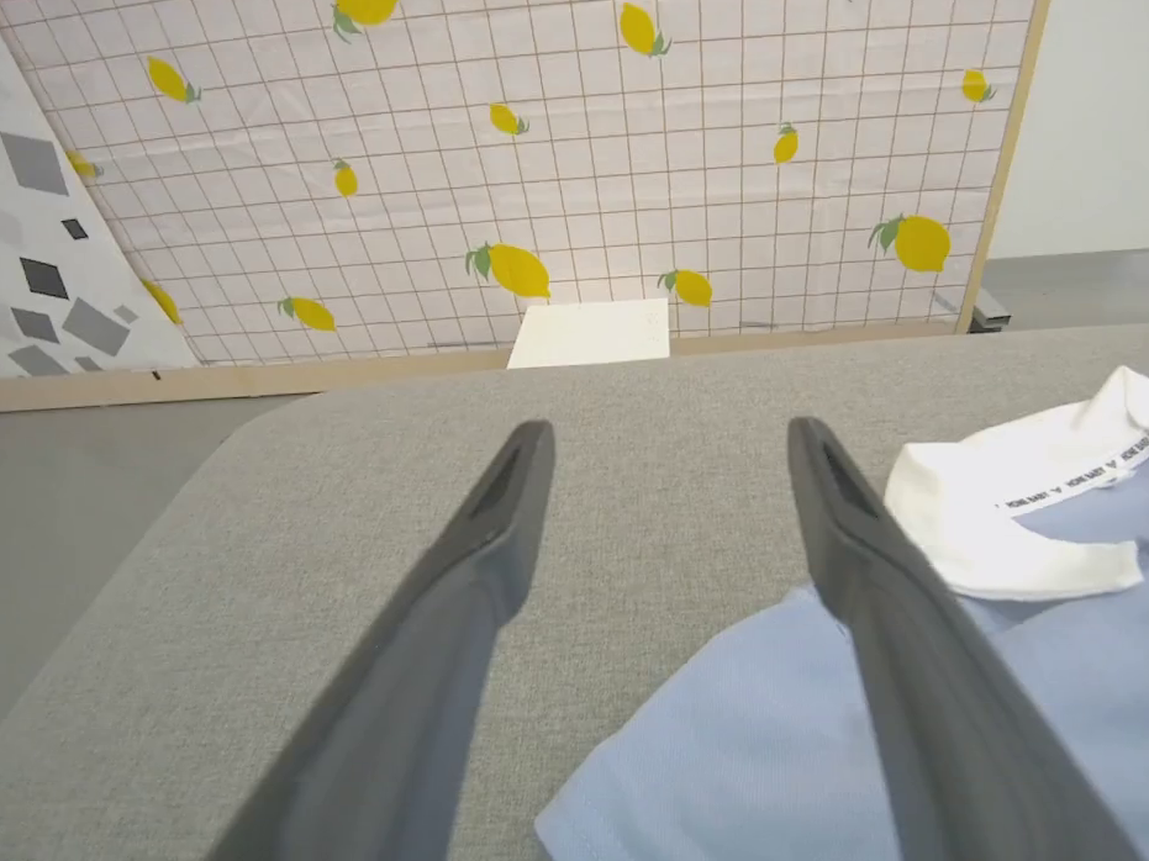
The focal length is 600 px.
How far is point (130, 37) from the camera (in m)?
0.692
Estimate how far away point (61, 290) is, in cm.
89.8
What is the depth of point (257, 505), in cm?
34.2
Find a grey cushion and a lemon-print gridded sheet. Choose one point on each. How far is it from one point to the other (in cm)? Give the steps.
Grey cushion: pixel (130, 751), depth ≈ 23.2 cm
Lemon-print gridded sheet: pixel (639, 186), depth ≈ 81.3 cm
Difference in the image plane ≈ 47.2 cm
Depth difference = 81.3 - 23.2 = 58.1 cm
Distance = √(difference in the image plane² + depth difference²) = √(47.2² + 58.1²) = 74.9 cm
